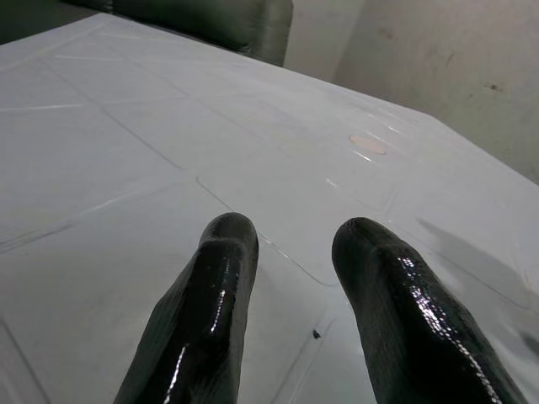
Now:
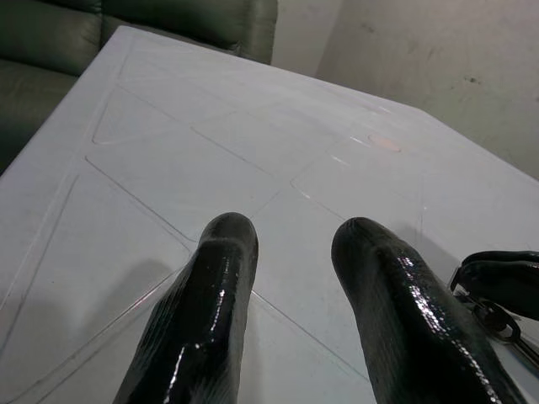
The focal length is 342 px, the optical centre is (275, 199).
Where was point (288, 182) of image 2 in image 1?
[202, 173]
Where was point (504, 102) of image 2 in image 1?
[528, 111]
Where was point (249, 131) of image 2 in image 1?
[188, 117]
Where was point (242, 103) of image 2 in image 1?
[201, 91]
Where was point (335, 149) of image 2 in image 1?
[296, 144]
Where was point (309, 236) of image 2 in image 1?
[186, 239]
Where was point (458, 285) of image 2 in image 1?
hidden
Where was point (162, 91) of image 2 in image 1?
[102, 71]
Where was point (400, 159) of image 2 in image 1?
[379, 161]
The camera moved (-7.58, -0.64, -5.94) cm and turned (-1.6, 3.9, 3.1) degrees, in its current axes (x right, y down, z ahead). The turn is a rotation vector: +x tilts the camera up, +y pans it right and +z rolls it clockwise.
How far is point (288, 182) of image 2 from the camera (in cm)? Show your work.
Same point in image 1: (202, 173)
Lens distortion: small
Without the rotation = (202, 173) rotated by (1.6, -3.9, -3.1) degrees = (175, 168)
Shift in x = 175 - 288 = -113 px
Pixels from centre = 175 - 275 = -100 px
Depth = (focal length × move right - pixels from centre × move ahead) / shift = (342 × (-7.58) - (-100) × (-5.94)) / (-113) = (-2592.36 - 594) / (-113) = -3186.36 / (-113) = 28.2 cm
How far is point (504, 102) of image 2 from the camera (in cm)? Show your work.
Same point in image 1: (528, 111)
Lens distortion: small
Without the rotation = (528, 111) rotated by (1.6, -3.9, -3.1) degrees = (490, 93)
Shift in x = 490 - 504 = -14 px
Pixels from centre = 490 - 275 = 215 px
Depth = (focal length × move right - pixels from centre × move ahead) / shift = (342 × (-7.58) - 215 × (-5.94)) / (-14) = (-2592.36 - (-1277.1)) / (-14) = -1315.26 / (-14) = 93.9 cm
